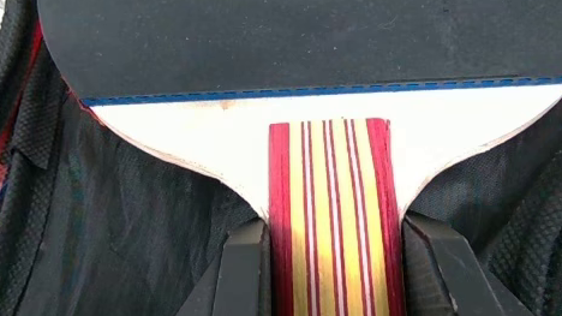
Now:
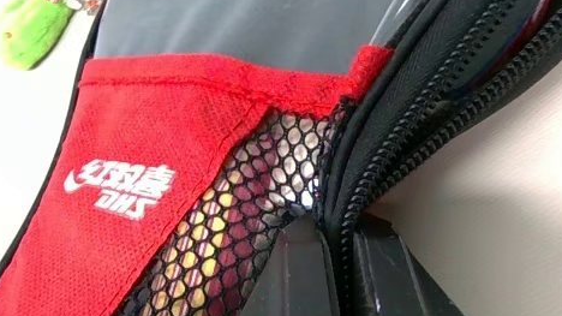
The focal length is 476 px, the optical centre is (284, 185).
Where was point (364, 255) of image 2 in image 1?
on the gripper
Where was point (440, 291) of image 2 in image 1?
on the gripper
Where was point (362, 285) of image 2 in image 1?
on the gripper
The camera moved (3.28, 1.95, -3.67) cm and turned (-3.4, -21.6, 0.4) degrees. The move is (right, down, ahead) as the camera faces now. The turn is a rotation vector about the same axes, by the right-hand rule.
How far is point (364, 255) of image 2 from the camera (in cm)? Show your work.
Same point in image 1: it moves with the camera, so can't triangulate
Depth by eye ≈ 7.4 cm
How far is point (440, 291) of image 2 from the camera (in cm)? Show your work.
Same point in image 1: it moves with the camera, so can't triangulate
Depth by eye ≈ 6.8 cm
